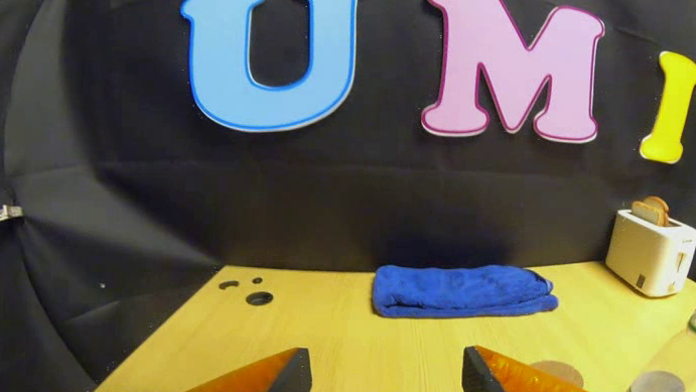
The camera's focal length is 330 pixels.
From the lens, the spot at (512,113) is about 19.0 inches away.
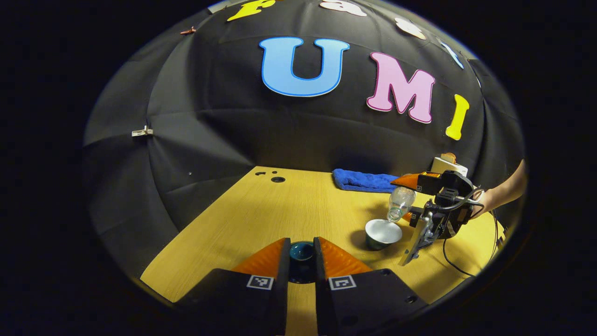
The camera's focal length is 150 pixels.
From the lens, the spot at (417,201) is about 16.3 inches away.
